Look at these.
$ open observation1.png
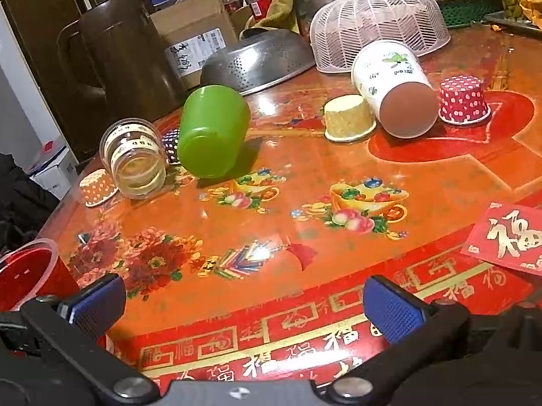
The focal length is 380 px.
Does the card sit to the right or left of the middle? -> right
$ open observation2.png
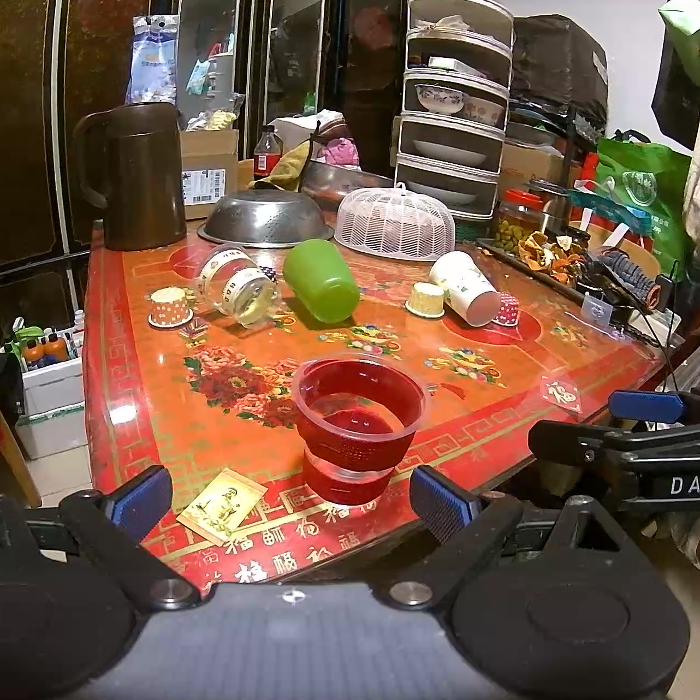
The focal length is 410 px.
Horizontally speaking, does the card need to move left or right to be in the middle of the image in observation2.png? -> right
